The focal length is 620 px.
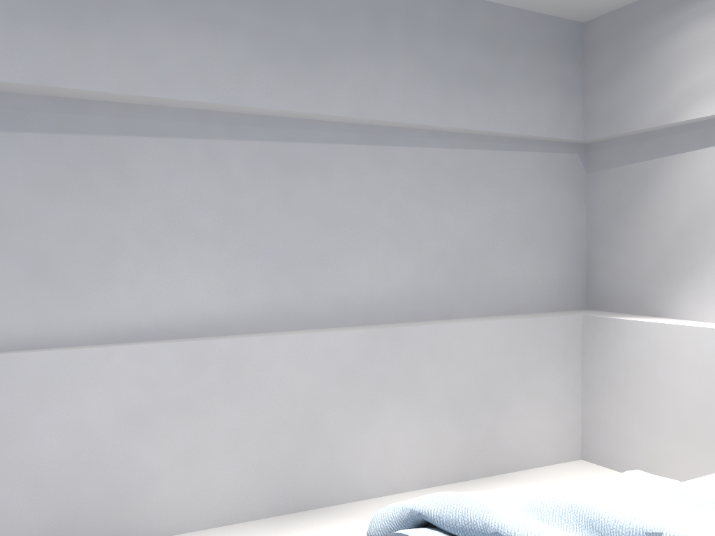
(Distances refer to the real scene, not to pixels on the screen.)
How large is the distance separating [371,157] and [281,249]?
2.38 ft

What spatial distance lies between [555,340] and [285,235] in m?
1.76

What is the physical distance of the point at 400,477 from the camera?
334cm

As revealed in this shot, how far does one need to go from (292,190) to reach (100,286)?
1.04 metres

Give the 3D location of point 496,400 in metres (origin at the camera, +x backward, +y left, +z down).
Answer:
(-3.57, -0.80, 0.77)

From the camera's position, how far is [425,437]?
339 centimetres

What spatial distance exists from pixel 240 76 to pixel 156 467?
1.86 metres

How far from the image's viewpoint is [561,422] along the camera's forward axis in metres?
3.77

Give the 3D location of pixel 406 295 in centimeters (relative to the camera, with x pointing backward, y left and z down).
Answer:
(-351, -28, 16)

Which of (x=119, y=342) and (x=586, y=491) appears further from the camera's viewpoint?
(x=119, y=342)

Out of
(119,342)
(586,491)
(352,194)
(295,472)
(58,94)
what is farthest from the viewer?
(352,194)

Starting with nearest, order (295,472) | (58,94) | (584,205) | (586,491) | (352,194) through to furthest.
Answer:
(586,491) → (58,94) → (295,472) → (352,194) → (584,205)

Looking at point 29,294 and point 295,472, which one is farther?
point 295,472

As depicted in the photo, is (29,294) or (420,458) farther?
(420,458)

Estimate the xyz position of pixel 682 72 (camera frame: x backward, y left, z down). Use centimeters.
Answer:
(-337, -177, -106)

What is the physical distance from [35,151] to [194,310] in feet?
3.22

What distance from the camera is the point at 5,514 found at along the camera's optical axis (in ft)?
8.53

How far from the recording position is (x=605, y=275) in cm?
398

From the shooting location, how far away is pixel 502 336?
3.58 meters

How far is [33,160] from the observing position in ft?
8.75

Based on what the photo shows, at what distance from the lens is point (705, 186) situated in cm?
337

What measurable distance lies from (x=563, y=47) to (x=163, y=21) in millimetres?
2443

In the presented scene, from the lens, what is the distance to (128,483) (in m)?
2.79
